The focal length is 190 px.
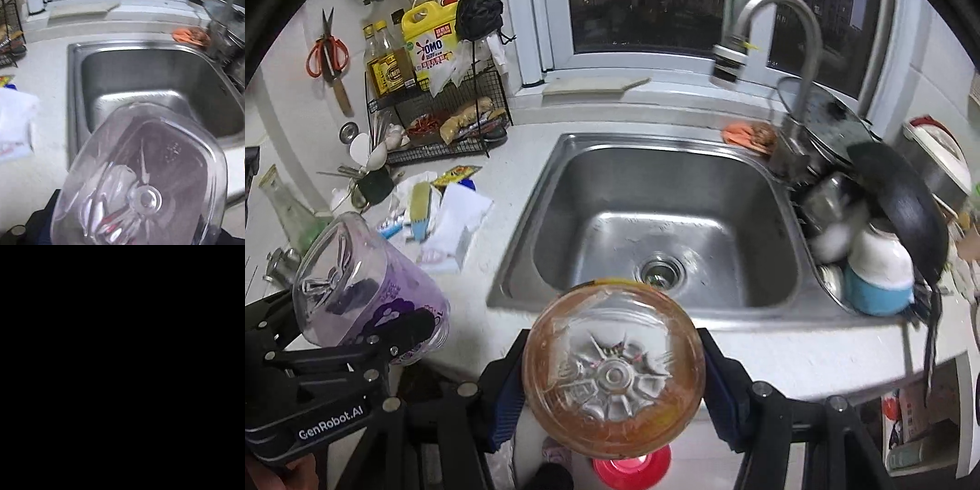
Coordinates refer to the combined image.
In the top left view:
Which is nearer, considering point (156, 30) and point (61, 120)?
point (61, 120)

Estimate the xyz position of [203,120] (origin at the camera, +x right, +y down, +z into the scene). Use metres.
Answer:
(0.266, -0.012, 0.588)

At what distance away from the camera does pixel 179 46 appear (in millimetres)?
563

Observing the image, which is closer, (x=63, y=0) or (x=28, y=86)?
(x=28, y=86)

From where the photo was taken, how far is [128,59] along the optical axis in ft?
1.84

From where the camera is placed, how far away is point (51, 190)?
262 millimetres

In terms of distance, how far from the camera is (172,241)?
2.83 inches

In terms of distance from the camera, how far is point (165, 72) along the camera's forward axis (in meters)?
0.62

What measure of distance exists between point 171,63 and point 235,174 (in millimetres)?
416

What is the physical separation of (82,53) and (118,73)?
0.14 m

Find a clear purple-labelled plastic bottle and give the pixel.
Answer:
(140,198)

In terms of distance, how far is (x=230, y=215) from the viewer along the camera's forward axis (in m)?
0.94

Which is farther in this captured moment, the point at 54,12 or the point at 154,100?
the point at 154,100

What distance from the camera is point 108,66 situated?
0.56 metres

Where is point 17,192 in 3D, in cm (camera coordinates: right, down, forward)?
(-16.4, 10.6, 25.3)

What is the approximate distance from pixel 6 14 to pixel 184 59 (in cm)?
56.6

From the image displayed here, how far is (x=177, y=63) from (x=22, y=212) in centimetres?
58.6

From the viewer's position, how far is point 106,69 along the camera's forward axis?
0.57 metres
